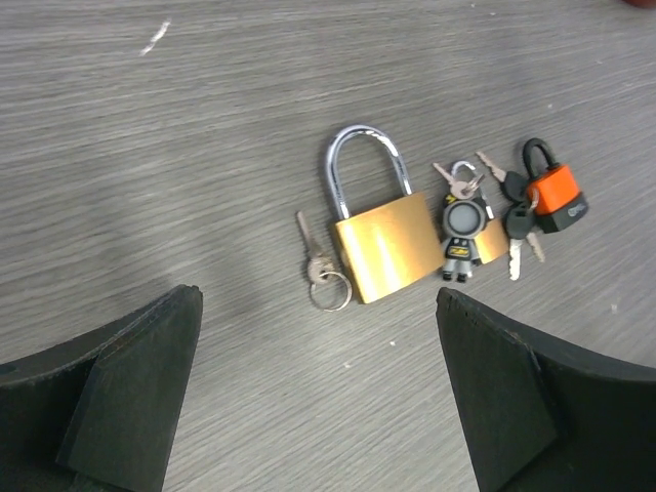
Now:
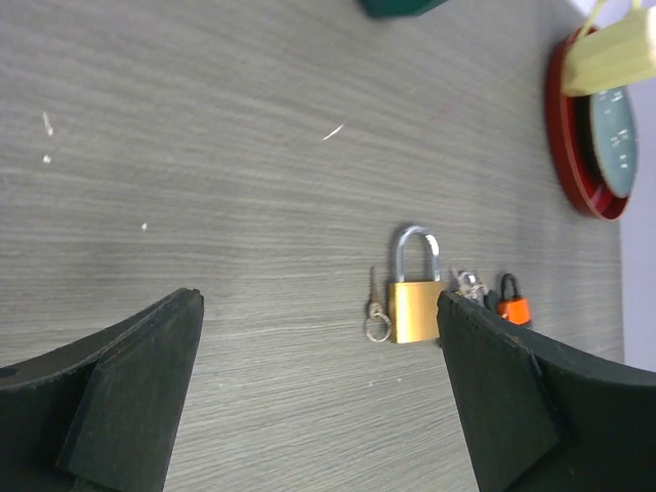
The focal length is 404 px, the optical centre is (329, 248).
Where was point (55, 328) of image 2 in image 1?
out of view
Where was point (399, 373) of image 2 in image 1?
[389, 335]
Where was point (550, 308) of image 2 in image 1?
[614, 160]
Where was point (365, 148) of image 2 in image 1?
[225, 40]
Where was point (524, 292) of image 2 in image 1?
[563, 157]
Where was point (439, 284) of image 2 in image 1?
[415, 198]
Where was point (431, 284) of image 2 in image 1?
[401, 202]
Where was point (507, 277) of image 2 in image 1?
[532, 144]
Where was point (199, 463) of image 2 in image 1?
out of view
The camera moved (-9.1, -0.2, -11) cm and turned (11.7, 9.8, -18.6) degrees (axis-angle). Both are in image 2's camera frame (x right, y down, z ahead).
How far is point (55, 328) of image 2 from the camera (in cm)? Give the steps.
Match in image 1: out of view, so can't triangulate
Estimated depth ≈ 19.6 cm
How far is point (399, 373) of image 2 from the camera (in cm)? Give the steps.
Match in image 1: (389, 335)
Lens distortion: small
With the camera's turn undone = (389, 335) rotated by (-11.7, -9.8, 18.6) degrees = (275, 429)
Parallax in x = 275 − 399 = -124 px
Pixels from centre = 275 − 329 = -54 px
Depth = (focal length × move right − pixels from centre × move ahead) ÷ parallax = (404 × (-9.1) − (-54) × (-11)) ÷ (-124) = (-3676.4 − 594) ÷ (-124) = -4270.4 ÷ (-124) = 34.4 cm
